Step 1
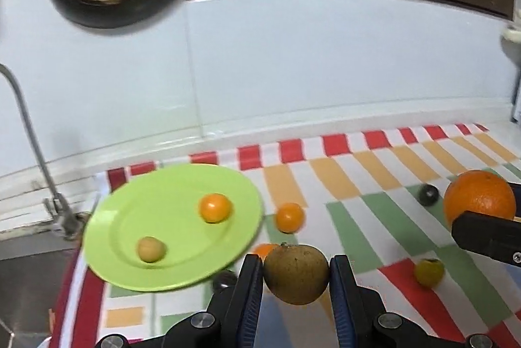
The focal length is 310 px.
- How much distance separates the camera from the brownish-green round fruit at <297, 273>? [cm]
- 11.4 cm
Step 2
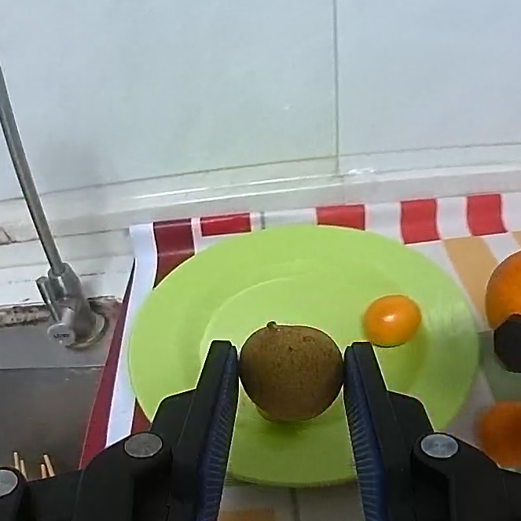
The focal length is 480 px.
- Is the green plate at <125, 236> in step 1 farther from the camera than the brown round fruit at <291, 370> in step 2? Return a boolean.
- true
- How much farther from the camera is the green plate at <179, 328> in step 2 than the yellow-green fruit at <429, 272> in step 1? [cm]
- 5.9 cm
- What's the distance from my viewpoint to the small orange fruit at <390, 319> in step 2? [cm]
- 28.3 cm
